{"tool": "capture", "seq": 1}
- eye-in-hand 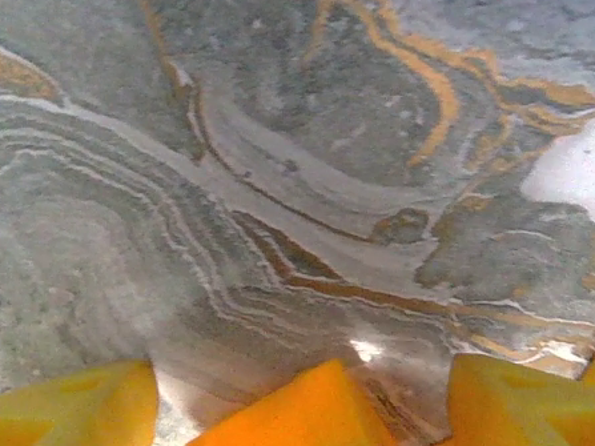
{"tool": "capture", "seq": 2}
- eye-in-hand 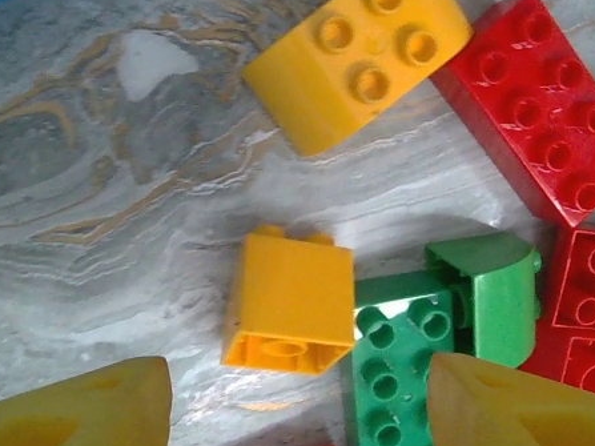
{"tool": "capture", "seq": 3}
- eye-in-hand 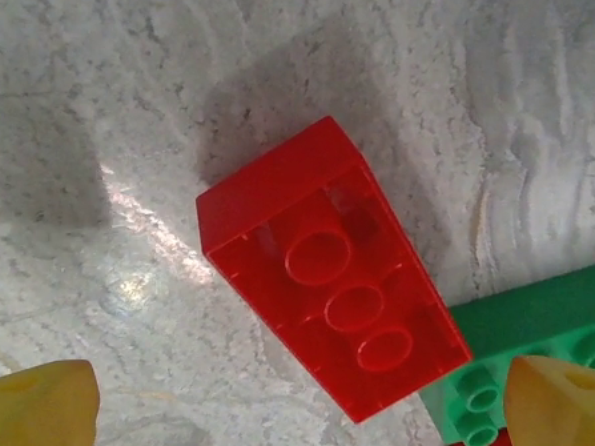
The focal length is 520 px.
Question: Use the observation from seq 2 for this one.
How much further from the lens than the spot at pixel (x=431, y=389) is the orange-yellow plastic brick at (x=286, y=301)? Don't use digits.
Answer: five centimetres

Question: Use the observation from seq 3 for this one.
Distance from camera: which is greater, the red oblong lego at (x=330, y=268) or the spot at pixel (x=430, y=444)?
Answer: the spot at pixel (x=430, y=444)

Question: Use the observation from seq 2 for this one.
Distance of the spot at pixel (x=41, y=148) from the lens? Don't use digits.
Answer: fourteen centimetres

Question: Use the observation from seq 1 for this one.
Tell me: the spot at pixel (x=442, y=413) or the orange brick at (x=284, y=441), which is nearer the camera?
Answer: the orange brick at (x=284, y=441)

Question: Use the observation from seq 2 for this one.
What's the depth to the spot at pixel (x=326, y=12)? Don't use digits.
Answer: thirteen centimetres

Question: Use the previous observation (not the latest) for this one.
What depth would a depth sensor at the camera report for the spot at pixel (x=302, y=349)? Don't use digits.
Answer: fifteen centimetres

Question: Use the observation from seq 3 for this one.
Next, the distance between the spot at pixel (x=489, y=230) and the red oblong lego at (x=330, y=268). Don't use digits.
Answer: five centimetres

